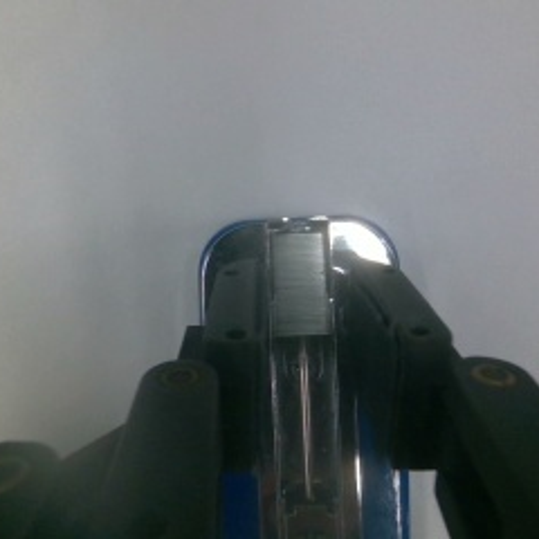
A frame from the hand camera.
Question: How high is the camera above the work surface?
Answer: About 0.146 m

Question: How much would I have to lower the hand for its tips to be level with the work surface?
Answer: About 0.034 m

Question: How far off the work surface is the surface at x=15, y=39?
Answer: About 0.000 m

